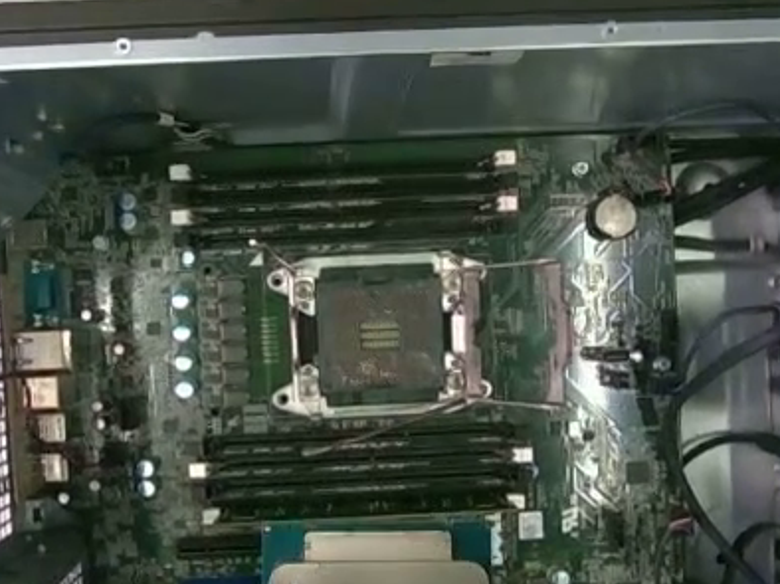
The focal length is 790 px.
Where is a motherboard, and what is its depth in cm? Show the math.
Pixel: (394, 333)
Endpoints: (11, 431), (654, 418)
Apparent span = √((654 - 11)² + (431 - 418)²) = 643 px
True span ≈ 29.8 cm
Depth = focal length · true span / apparent span = 790 · 29.8 / 643 = 36.6 cm
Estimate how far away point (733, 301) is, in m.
0.39
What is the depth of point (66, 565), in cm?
34.1
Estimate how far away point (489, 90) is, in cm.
30.0
